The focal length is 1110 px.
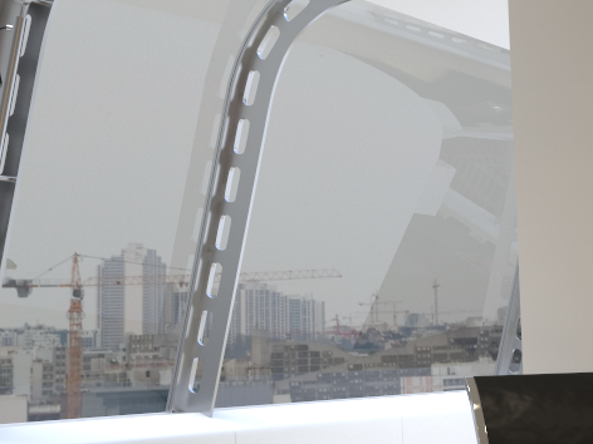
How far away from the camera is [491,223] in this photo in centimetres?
895

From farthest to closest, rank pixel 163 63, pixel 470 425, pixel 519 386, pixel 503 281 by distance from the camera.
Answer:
pixel 503 281
pixel 470 425
pixel 163 63
pixel 519 386

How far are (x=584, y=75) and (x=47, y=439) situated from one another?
3.26 metres

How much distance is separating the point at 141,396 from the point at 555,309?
2959mm

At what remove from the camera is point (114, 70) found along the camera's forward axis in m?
6.23

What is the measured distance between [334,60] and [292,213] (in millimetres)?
1041

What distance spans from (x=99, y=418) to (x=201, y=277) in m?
1.01

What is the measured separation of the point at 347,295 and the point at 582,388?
12.2 feet

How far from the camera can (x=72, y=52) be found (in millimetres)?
6029

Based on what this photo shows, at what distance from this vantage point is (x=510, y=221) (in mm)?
9134

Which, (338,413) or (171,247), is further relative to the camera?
(338,413)

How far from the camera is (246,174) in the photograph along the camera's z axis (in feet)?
22.0

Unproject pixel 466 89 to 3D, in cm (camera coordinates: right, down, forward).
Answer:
(127, -99, 823)

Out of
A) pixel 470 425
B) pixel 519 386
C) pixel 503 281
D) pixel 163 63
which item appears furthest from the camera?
pixel 503 281

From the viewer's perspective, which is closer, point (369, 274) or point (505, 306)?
point (369, 274)

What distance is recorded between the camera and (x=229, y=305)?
22.1ft

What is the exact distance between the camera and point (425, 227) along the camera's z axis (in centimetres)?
837

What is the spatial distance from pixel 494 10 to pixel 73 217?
2559 millimetres

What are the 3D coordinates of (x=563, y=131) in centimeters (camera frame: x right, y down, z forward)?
(117, -40, 482)

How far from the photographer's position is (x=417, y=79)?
7.84m

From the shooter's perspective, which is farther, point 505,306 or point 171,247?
point 505,306

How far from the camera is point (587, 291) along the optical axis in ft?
15.4

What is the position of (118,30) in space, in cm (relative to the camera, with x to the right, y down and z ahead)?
(-95, -104, 616)
